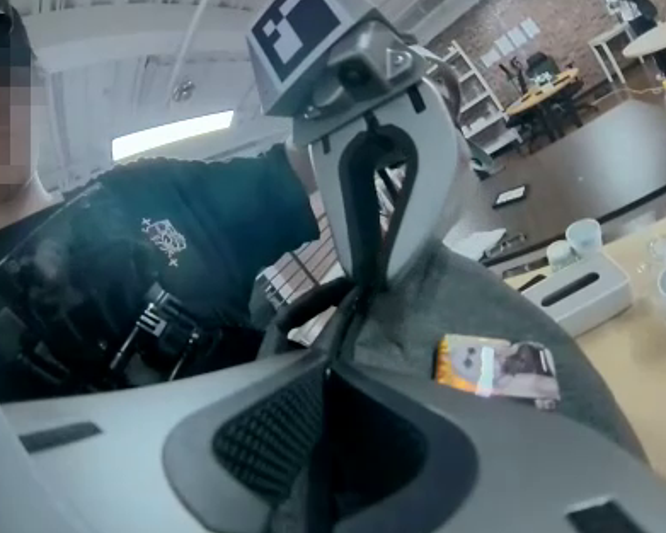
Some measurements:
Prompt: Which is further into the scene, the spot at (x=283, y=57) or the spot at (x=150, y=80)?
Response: spot at (x=150, y=80)

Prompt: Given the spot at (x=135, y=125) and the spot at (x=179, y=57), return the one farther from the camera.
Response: spot at (x=135, y=125)

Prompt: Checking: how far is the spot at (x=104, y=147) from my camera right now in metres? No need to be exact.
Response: 1.7

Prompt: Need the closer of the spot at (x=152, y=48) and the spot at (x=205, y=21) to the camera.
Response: spot at (x=152, y=48)

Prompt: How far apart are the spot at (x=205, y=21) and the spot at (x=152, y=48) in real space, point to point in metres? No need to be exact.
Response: 0.5

